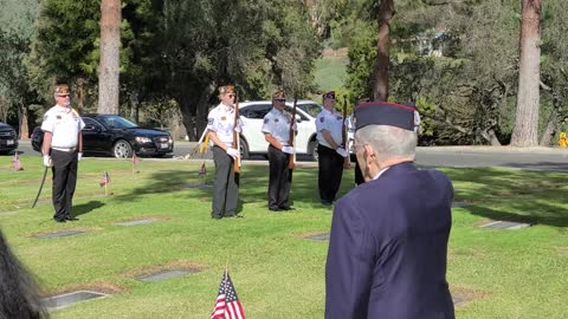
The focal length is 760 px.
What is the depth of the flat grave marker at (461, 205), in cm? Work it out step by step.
Opposite edges: (452, 204), (470, 204)
Actual span parallel to the image plane ≈ 30.7 cm
Span in pixels = 470 - 452 = 18 px
Depth = focal length * actual span / span in pixels = 760 * 30.7 / 18 = 1296.2 cm
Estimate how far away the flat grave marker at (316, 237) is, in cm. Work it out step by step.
Opposite edges: (304, 238), (329, 236)
Actual span parallel to the image plane ≈ 31.5 cm
Span in pixels = sqrt((329 - 304)^2 + (238 - 236)^2) = 25 px
Depth = focal length * actual span / span in pixels = 760 * 31.5 / 25 = 957.6 cm
